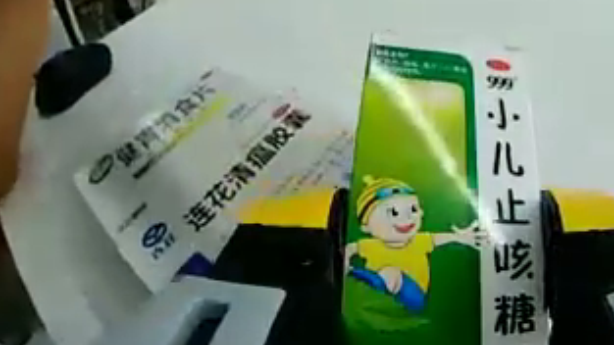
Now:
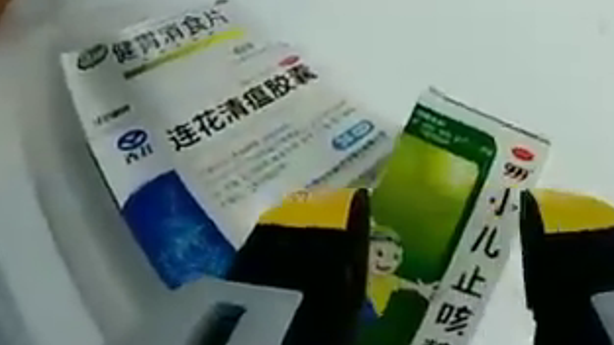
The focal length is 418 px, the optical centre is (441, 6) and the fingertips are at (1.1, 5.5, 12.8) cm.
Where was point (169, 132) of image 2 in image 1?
[186, 216]
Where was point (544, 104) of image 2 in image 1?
[554, 63]
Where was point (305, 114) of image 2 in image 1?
[309, 157]
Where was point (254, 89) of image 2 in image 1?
[254, 148]
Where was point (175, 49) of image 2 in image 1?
[174, 136]
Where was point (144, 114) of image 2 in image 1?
[159, 207]
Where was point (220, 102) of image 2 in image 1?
[226, 172]
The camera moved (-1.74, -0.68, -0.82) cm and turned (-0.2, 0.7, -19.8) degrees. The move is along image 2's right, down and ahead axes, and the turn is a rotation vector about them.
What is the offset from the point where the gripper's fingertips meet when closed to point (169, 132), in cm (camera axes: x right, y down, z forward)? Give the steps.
Same point in image 1: (186, 216)
Lens distortion: too large to triangulate
Depth ~ 13.8 cm
Right of the camera ~ -11.1 cm
Down from the camera ~ 5.1 cm
Offset = (right, down, depth) - fingertips = (-11.1, 5.1, 13.8) - (1.1, 5.5, 12.8) = (-12.2, -0.4, 1.0) cm
Would closing now pinch that exact spot? no
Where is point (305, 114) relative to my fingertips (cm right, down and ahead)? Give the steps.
Same point in image 1: (309, 157)
Lens distortion: too large to triangulate
Depth ~ 17.3 cm
Right of the camera ~ -6.0 cm
Down from the camera ~ 4.8 cm
Offset = (right, down, depth) - fingertips = (-6.0, 4.8, 17.3) - (1.1, 5.5, 12.8) = (-7.1, -0.7, 4.5) cm
Would closing now pinch that exact spot? no
